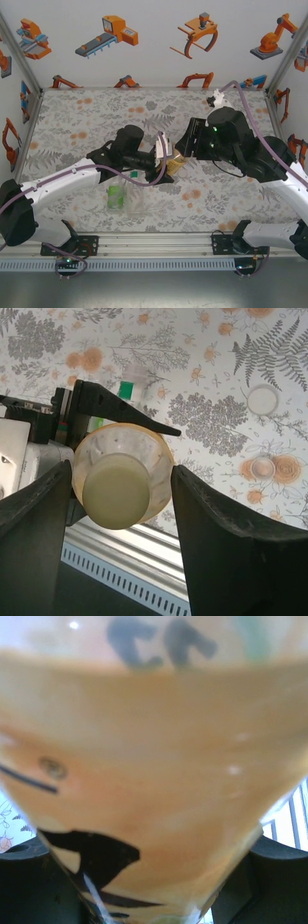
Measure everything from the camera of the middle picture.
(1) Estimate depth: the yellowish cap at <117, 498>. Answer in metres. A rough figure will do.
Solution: 0.13 metres
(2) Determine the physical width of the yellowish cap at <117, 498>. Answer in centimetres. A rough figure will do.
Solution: 3 centimetres
